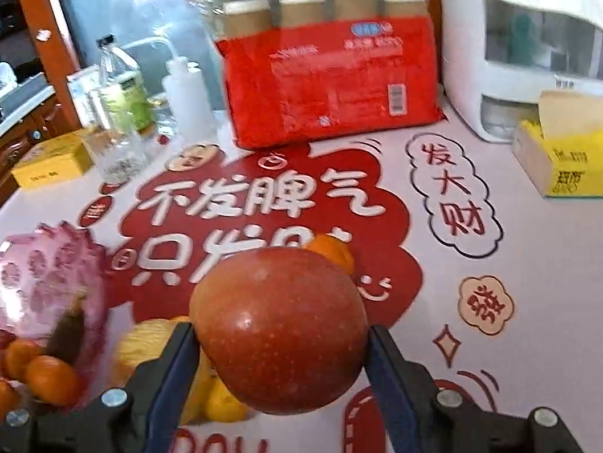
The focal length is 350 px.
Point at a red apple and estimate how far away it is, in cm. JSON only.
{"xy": [278, 318], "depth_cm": 9.8}
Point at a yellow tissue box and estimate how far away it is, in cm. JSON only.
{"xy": [569, 168], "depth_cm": 27.2}
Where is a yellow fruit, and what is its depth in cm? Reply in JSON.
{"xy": [221, 408], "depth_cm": 19.2}
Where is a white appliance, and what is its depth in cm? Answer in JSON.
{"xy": [518, 29], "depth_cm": 27.9}
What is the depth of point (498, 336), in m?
0.218
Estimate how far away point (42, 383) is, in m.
0.185
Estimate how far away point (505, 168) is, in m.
0.354
